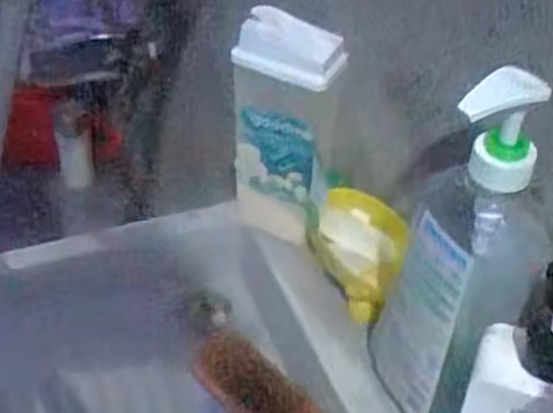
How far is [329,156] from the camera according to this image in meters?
0.717

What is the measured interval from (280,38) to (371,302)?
22.3 cm

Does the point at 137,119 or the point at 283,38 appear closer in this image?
the point at 283,38

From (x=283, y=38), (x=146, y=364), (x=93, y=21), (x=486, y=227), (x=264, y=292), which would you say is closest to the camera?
(x=486, y=227)

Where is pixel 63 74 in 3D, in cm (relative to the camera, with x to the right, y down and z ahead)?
(-34.3, -21.3, 131.6)

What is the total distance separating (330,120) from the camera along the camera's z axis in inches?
27.77

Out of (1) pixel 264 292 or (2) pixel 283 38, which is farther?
(1) pixel 264 292

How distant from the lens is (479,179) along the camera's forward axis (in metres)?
0.460

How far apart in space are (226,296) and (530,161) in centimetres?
41.1

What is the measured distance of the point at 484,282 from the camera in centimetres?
52.9

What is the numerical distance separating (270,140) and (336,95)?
0.233 feet

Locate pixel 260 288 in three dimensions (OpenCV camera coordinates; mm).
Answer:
(-16, 79, 773)

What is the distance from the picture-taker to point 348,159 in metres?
0.710

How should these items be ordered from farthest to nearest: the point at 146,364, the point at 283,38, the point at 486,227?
the point at 146,364, the point at 283,38, the point at 486,227

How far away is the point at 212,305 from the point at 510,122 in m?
0.424

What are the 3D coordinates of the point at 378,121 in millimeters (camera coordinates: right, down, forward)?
(87, -72, 681)

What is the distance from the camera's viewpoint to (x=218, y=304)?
794mm

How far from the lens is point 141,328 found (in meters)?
0.737

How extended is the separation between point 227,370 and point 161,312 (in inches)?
4.13

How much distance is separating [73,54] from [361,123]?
729 millimetres

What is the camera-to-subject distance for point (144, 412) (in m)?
0.678

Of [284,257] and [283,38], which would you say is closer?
[283,38]

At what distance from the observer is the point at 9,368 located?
0.689 m
